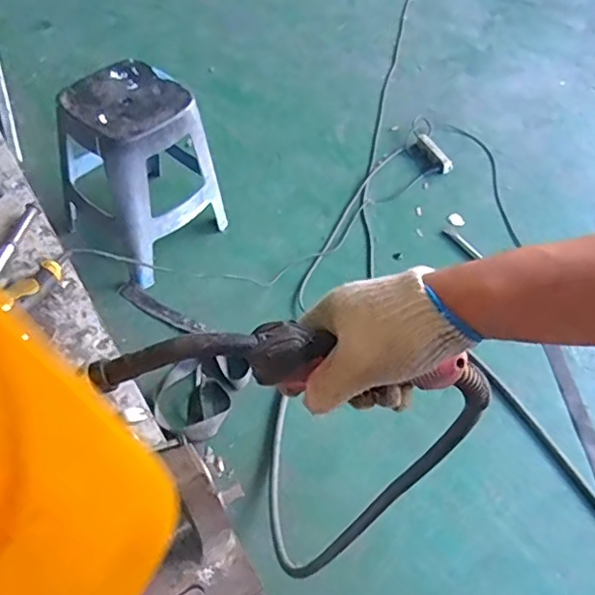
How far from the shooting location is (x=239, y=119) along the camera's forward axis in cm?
218.4

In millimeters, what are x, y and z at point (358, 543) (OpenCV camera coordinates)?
(140, 563, 1370)

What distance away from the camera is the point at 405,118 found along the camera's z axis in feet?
7.461

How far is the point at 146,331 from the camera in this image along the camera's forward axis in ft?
5.474

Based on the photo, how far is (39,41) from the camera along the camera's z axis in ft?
7.994

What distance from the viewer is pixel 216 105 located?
2257mm

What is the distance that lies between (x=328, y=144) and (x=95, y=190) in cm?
86.2

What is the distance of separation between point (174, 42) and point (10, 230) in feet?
4.923

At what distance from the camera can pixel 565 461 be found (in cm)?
150.4

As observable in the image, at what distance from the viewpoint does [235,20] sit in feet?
7.793

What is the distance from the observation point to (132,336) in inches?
65.24

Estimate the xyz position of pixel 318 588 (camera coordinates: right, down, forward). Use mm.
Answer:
(45, 630, 1294)

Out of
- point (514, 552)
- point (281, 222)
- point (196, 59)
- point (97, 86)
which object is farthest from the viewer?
point (196, 59)

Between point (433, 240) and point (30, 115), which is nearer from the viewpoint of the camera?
point (433, 240)

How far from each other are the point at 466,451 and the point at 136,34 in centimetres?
212.2

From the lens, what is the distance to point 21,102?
2170 millimetres

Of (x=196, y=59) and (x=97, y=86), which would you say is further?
(x=196, y=59)

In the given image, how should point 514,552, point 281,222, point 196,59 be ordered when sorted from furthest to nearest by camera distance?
1. point 196,59
2. point 281,222
3. point 514,552

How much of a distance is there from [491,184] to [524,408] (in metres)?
0.873

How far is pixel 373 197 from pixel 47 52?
1444 millimetres

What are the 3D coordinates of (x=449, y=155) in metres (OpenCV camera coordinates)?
(0.546, -0.508, 2.146)

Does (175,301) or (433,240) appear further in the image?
(433,240)

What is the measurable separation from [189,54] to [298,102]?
0.490 meters
